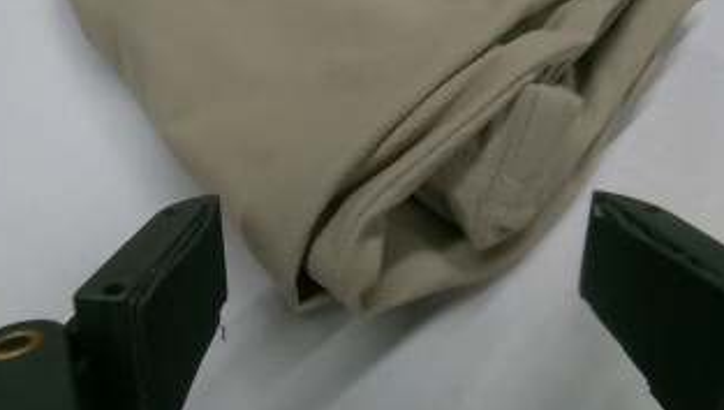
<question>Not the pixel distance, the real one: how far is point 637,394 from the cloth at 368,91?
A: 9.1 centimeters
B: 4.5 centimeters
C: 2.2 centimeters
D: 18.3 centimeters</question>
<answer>A: 9.1 centimeters</answer>
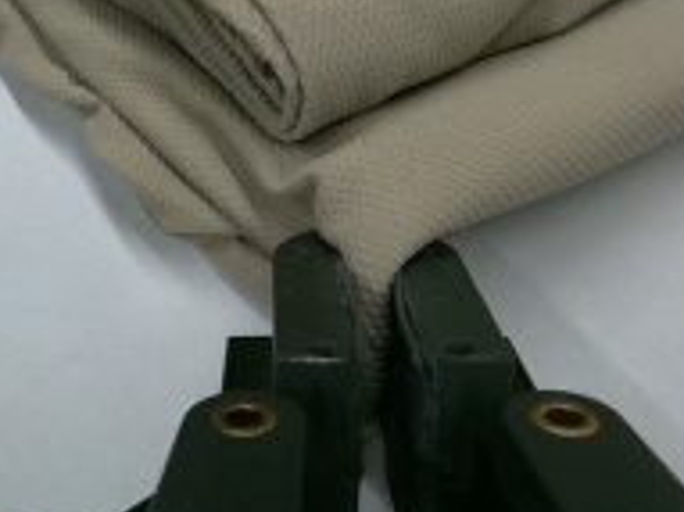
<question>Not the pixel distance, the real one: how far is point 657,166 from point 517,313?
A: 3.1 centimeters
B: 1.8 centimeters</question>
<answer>A: 3.1 centimeters</answer>
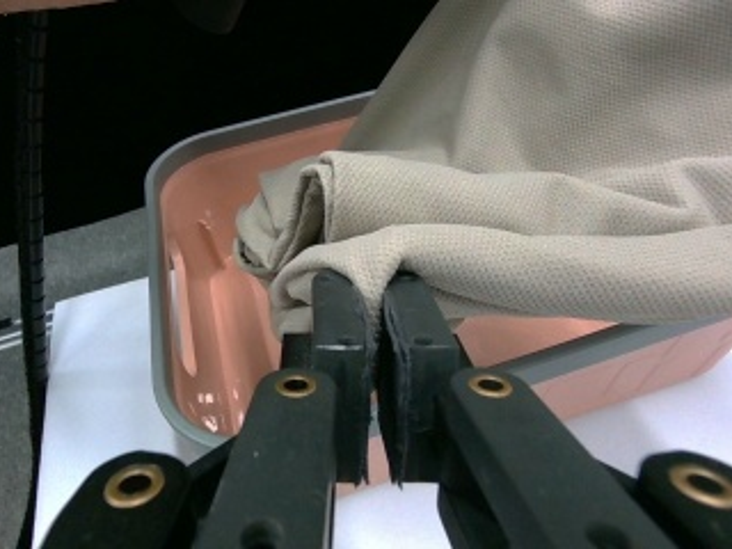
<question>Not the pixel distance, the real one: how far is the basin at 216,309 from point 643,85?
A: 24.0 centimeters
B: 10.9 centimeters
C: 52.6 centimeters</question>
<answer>A: 24.0 centimeters</answer>
